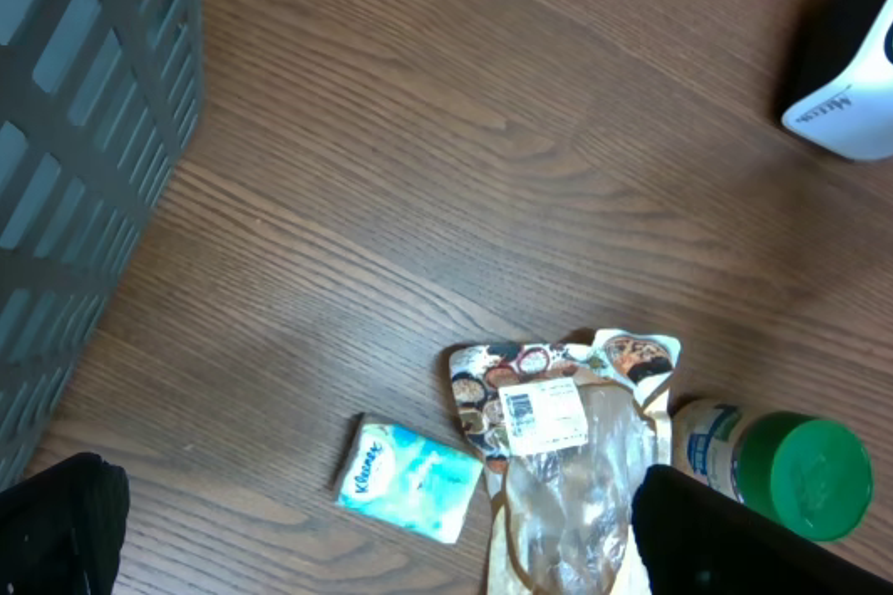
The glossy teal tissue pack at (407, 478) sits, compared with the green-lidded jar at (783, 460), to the left in the photo.
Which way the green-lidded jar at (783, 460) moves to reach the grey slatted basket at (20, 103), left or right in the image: left.
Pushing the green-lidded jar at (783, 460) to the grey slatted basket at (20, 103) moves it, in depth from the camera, closer
